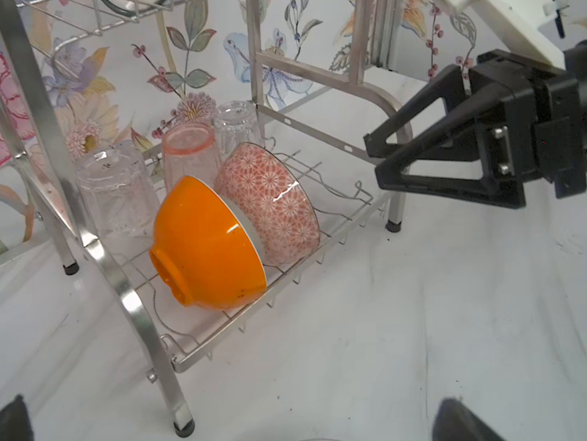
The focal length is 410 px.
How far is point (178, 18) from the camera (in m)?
0.594
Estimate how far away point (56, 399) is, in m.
0.362
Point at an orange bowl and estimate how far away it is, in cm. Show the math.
Position in the image: (205, 253)
Edges: (166, 197), (244, 304)
Apparent size = sqrt((244 - 166)**2 + (304 - 197)**2) = 132 px
True size ~ 10.0 cm
Depth = focal length * true size / apparent size = 410 * 10.0 / 132 = 31.1 cm
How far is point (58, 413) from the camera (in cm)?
35.3
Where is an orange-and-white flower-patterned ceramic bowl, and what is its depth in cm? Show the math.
Position in the image: (257, 182)
Edges: (234, 151), (304, 256)
Apparent size = sqrt((304 - 234)**2 + (256 - 151)**2) = 126 px
True size ~ 10.4 cm
Depth = focal length * true size / apparent size = 410 * 10.4 / 126 = 33.8 cm
